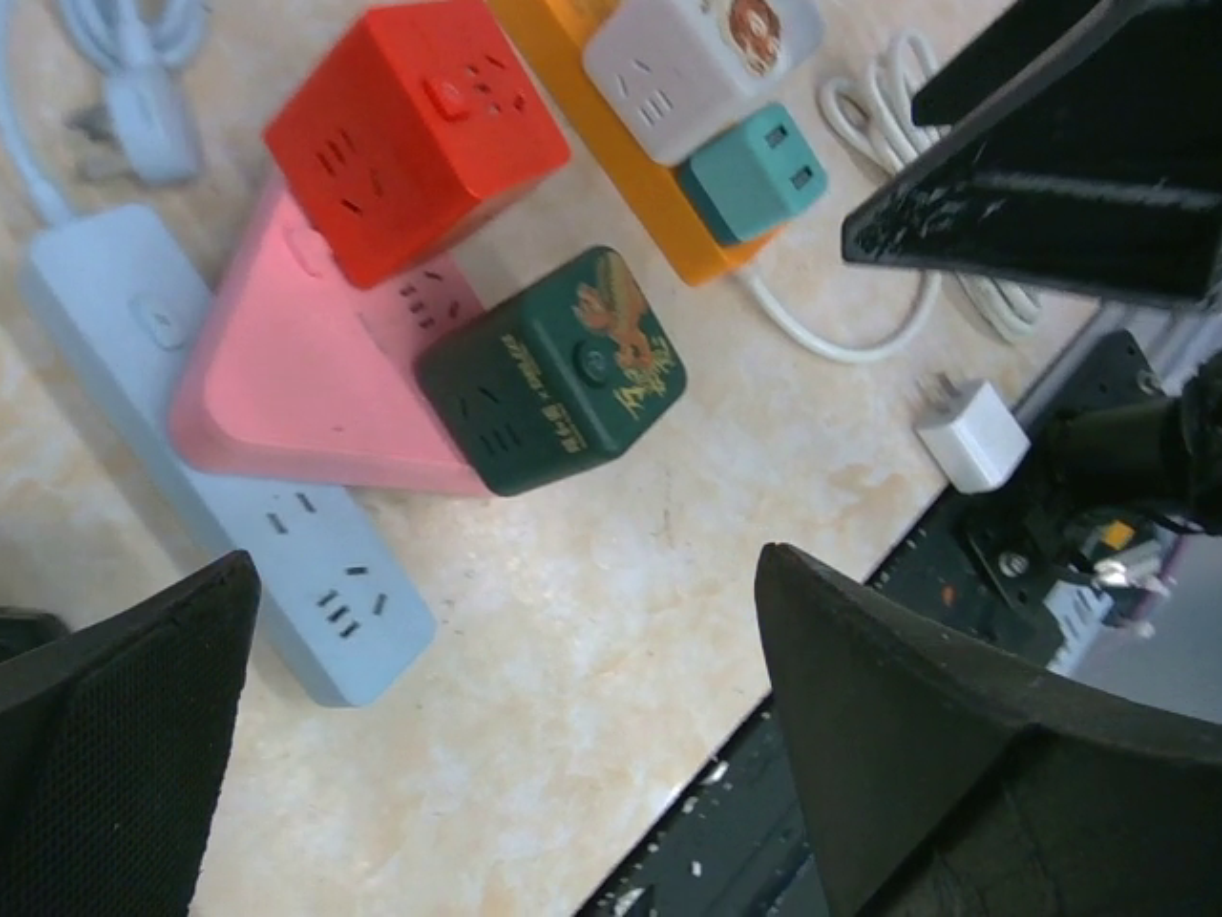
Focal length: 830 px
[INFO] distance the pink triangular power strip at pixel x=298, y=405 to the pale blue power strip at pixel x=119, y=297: 6.5 cm
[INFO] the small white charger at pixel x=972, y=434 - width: 4.3 cm
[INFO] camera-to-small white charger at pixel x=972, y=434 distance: 40.7 cm
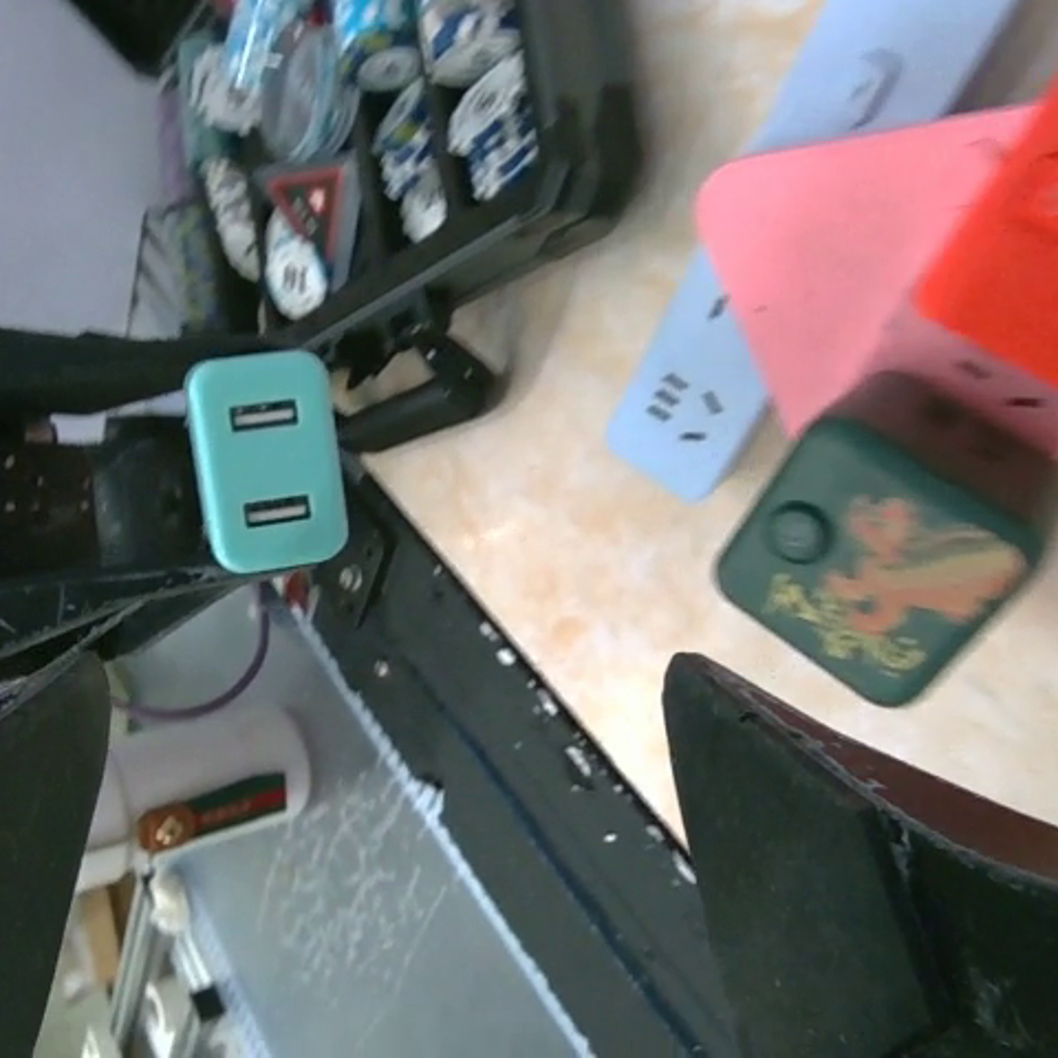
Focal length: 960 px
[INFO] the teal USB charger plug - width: 2.6 cm
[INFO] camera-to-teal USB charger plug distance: 17.6 cm
